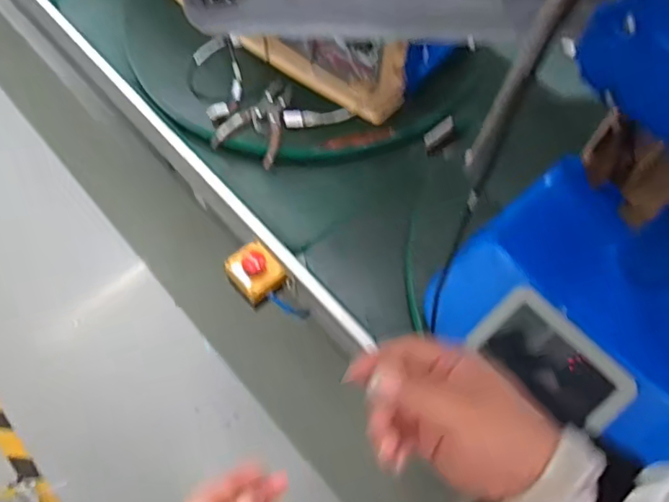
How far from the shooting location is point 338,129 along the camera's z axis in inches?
38.06

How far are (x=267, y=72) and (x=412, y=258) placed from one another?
44.5cm

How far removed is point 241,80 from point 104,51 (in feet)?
1.007

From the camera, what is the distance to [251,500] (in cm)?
39.9

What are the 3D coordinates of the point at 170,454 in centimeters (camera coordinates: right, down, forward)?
(-38.8, 48.2, 130.8)

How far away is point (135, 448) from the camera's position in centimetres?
129.8

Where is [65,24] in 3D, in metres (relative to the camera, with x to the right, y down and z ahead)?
(-0.547, -0.462, 1.126)

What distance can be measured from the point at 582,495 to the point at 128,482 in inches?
46.32

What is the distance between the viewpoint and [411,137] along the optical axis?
0.974 m

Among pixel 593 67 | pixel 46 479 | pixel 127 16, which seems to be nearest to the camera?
pixel 593 67

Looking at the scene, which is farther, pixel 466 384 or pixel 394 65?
pixel 394 65

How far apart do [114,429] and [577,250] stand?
110.4 centimetres

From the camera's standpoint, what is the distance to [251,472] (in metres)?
0.407

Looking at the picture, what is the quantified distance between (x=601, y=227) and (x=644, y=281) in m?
0.095

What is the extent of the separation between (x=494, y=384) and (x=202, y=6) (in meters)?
0.380

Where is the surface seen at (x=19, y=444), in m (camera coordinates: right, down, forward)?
(-0.724, 0.445, 1.271)

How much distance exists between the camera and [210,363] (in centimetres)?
140.4

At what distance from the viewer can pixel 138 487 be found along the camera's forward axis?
1260 millimetres

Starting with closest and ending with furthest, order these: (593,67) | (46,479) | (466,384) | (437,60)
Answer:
(466,384) → (593,67) → (437,60) → (46,479)

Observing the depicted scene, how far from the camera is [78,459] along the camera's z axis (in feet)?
4.148

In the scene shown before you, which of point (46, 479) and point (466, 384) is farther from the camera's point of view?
point (46, 479)

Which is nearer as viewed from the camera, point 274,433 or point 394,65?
point 394,65

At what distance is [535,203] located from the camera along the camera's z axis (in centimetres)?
80.9
